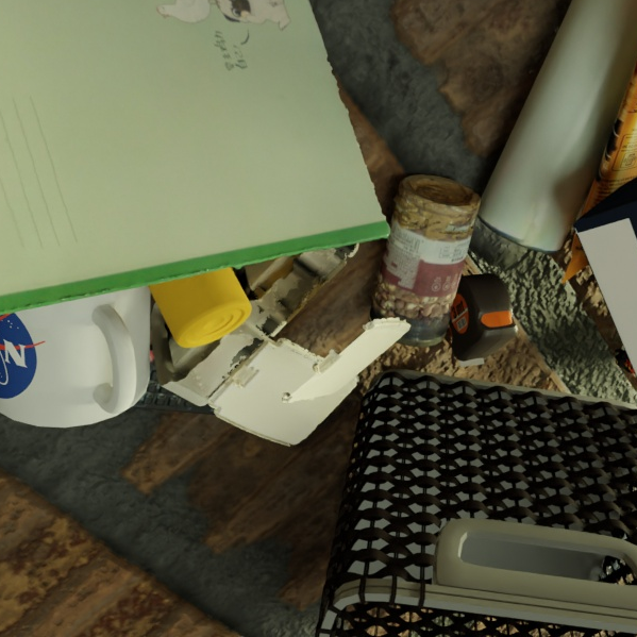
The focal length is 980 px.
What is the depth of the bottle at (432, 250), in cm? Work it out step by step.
Edges: (443, 177), (404, 344)
True size ≈ 11.7 cm
Size in pixels = √((443 − 404)² + (344 − 177)²) = 171 px
Distance from the camera = focal length × true size / size in pixels = 980 × 11.7 / 171 = 67.1 cm
